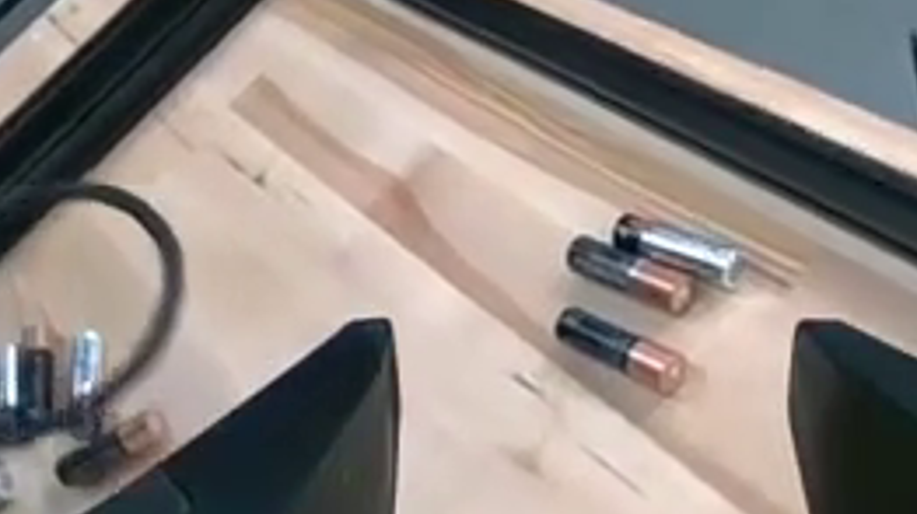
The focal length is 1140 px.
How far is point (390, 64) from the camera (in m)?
0.554
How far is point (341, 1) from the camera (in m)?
0.604
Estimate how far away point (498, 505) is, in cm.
38.3
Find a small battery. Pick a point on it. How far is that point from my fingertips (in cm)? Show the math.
Where the fingertips would meet: pixel (615, 364), depth ~ 10.9 cm
Small battery: pixel (649, 239), depth ~ 40.5 cm
Ahead = object depth - fingertip depth = 40.5 - 10.9 = 29.6 cm
Right of the fingertips ~ 4.1 cm
Down from the fingertips ~ 0.6 cm
Total distance = sqrt(ahead**2 + right**2 + down**2) = sqrt(29.6**2 + 4.1**2 + 0.6**2) = 29.9 cm
